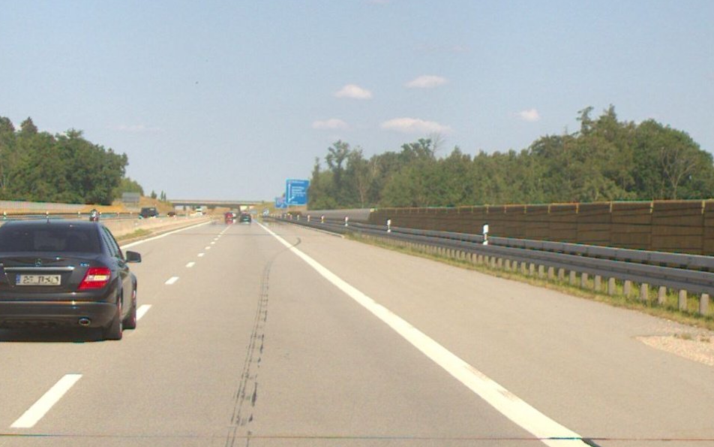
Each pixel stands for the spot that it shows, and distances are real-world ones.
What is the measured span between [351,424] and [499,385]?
446 cm

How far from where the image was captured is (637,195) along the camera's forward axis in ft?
195

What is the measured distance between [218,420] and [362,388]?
3.35 meters

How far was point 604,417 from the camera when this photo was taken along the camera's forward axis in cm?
1898

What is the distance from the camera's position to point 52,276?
27.1m

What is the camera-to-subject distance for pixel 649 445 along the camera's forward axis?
16581 mm

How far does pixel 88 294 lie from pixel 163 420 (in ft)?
29.0

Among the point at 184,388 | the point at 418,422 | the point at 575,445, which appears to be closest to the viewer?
the point at 575,445

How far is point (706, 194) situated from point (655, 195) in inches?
263

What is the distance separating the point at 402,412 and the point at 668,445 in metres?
3.10

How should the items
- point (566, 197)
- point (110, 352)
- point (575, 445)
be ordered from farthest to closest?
point (566, 197) > point (110, 352) > point (575, 445)

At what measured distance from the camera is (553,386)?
22.1m

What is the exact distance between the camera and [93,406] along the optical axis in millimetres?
19143

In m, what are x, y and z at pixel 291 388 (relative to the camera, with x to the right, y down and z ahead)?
(-0.55, 1.36, 21.38)

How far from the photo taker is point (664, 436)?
1729 centimetres

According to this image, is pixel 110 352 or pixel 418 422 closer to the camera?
pixel 418 422

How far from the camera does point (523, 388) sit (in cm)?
2168

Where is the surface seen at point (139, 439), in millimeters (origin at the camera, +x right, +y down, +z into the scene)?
(-1412, 1388, 16645)

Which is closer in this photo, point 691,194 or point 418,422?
point 418,422

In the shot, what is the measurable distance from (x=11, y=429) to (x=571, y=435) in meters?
3.75

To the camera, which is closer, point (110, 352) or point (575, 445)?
point (575, 445)

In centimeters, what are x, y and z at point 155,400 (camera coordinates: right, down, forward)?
(-156, 136, 1983)

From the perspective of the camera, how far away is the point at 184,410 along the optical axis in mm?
19139
